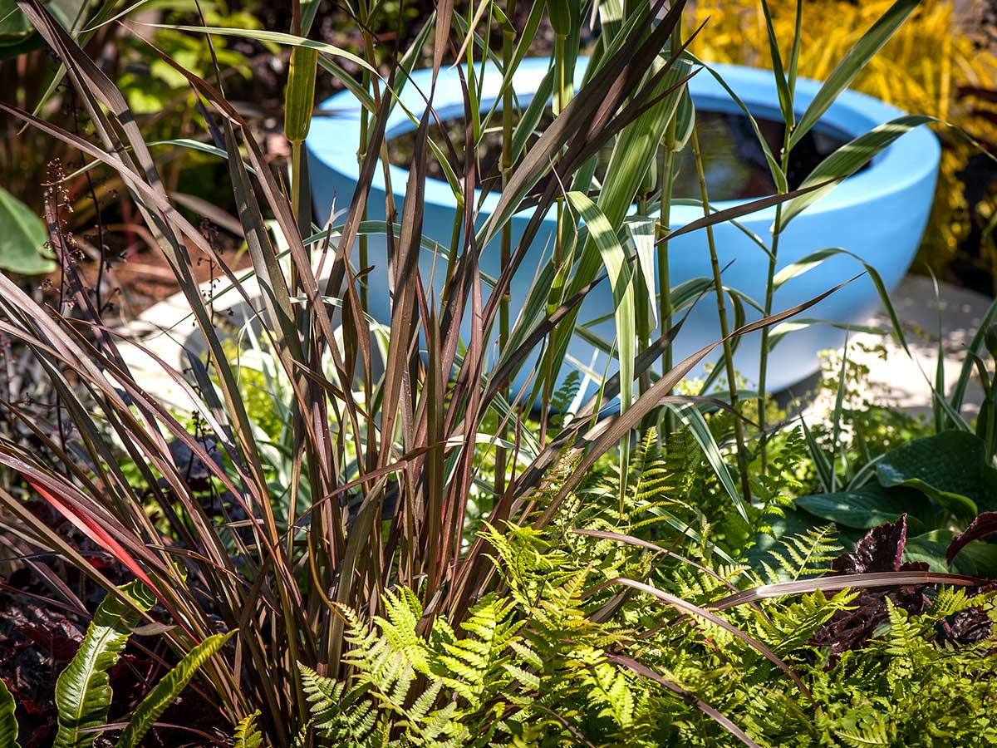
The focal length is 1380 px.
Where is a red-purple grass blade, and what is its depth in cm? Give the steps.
Position in the image: (843, 585)
Edge pixels: (709, 603), (985, 579)
Size in the image = sqrt((985 - 709)^2 + (603 - 579)^2) = 277 px
Physical size ≈ 21.6 cm
Distance from the camera = focal length * physical size / size in the image = 1380 * 21.6 / 277 = 107.6 cm
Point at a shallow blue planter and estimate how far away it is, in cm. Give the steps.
Position in the image: (836, 218)
Edge pixels: (312, 174), (915, 243)
Size in the image = sqrt((915 - 312)^2 + (243 - 174)^2) = 607 px
Physical size ≈ 86.2 cm
Distance from the camera = focal length * physical size / size in the image = 1380 * 86.2 / 607 = 196.0 cm
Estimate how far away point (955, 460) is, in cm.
143.6
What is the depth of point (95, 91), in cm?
110.7
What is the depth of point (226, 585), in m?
1.148
